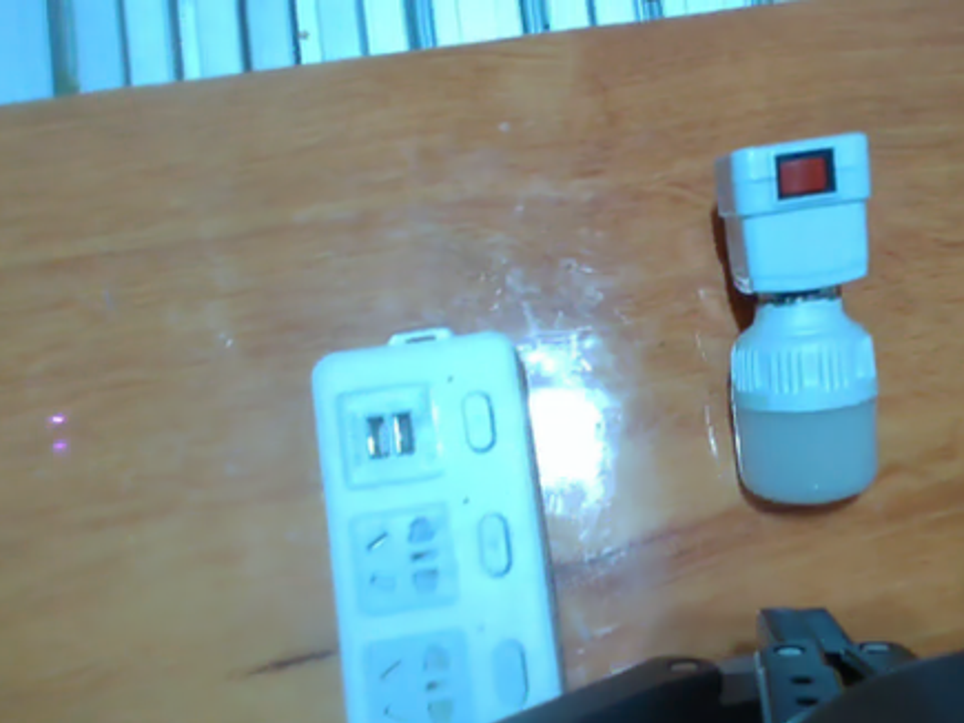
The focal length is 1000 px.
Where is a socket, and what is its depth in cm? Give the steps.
Position in the image: (406, 568)
Opposite edges: (397, 511), (411, 608)
Apparent size = √((411 − 397)² + (608 − 511)²) = 98 px
True size ≈ 3.2 cm
Distance from the camera = focal length × true size ÷ apparent size = 1000 × 3.2 ÷ 98 = 32.7 cm
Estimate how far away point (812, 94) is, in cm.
39.6
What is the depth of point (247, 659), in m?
0.359
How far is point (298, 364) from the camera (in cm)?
37.5
